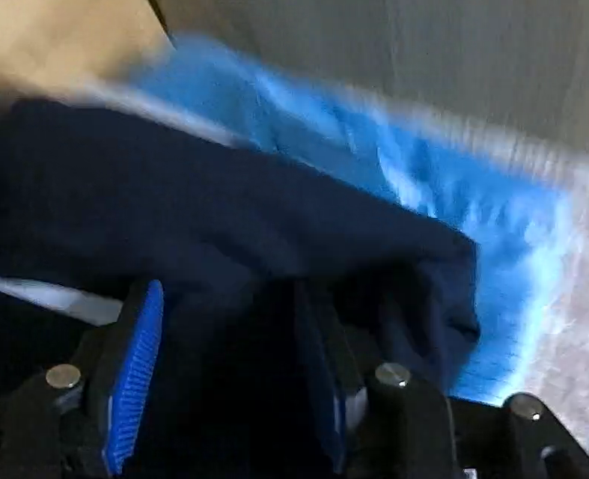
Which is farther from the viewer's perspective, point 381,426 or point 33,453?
point 381,426

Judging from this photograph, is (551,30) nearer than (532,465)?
No

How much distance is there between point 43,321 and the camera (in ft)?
0.45

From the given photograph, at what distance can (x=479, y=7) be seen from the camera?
161 millimetres

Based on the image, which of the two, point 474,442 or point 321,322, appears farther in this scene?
point 321,322

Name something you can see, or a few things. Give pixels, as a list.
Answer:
- light blue cloth (383,149)

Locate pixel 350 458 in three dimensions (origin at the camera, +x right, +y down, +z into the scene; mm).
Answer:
(11, 40, 77)

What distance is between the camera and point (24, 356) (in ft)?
0.42

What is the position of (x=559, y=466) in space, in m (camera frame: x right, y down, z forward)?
(0.047, 0.041, 0.064)

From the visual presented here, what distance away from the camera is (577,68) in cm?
15.8

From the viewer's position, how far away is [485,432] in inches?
3.08

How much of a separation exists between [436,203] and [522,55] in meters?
0.08

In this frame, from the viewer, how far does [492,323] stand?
0.18m

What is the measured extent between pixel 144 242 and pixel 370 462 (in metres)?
0.10

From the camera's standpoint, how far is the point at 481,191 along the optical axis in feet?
0.67

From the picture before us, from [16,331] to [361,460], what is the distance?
0.12 metres

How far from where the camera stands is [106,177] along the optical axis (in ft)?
0.48
